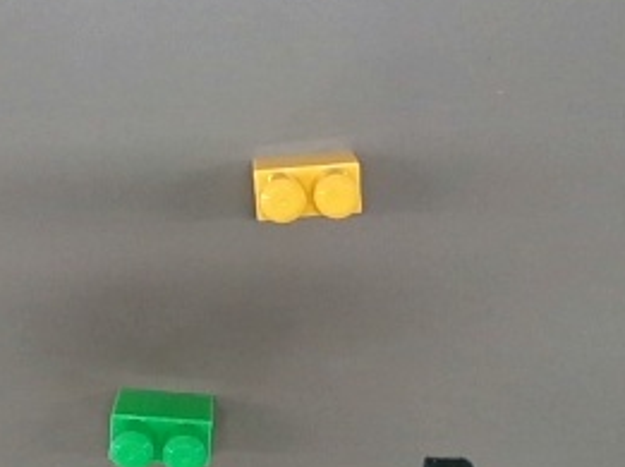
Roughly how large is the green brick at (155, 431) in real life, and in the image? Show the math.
Actual size ≈ 6.5 cm
Edge pixels: (108, 429), (213, 435)
Apparent size = √((213 - 108)² + (435 - 429)²) = 105 px
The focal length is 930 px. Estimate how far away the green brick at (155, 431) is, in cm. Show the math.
Distance = focal length · actual size / apparent size = 930 · 6.5 / 105 = 57.6 cm
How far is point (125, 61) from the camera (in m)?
0.573
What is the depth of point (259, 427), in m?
0.611
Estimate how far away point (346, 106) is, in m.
0.576
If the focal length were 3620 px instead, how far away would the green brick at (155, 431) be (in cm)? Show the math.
Distance = focal length · actual size / apparent size = 3620 · 6.5 / 105 = 224.1 cm
